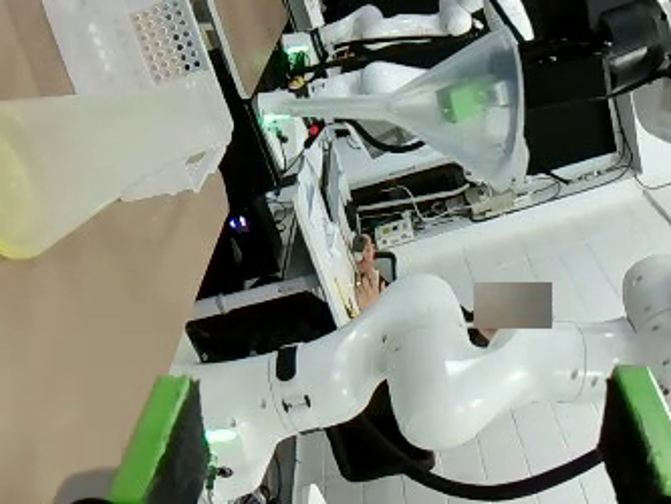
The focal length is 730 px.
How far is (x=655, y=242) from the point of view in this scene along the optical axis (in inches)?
164.30

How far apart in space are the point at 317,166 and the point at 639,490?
222.4 cm

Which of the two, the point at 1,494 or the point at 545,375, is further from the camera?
the point at 545,375

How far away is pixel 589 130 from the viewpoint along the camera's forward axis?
4895mm

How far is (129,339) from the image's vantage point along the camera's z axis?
1.967 ft

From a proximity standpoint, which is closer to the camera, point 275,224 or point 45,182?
point 45,182

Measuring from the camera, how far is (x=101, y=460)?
0.50 meters

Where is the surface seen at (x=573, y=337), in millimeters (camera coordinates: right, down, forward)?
(289, 109, 858)

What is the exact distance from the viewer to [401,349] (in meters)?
0.85

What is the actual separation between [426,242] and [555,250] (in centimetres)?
95.9

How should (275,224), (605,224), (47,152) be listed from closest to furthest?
1. (47,152)
2. (275,224)
3. (605,224)

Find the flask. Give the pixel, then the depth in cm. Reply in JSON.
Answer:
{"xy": [89, 162], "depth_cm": 42.1}

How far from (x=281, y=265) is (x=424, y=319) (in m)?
1.86

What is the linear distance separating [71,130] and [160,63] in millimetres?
405

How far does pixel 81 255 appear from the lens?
552 mm

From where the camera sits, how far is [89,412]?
19.71 inches

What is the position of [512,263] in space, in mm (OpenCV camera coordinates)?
(1111, 78, 4498)

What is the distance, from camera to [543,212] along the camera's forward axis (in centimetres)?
489.0
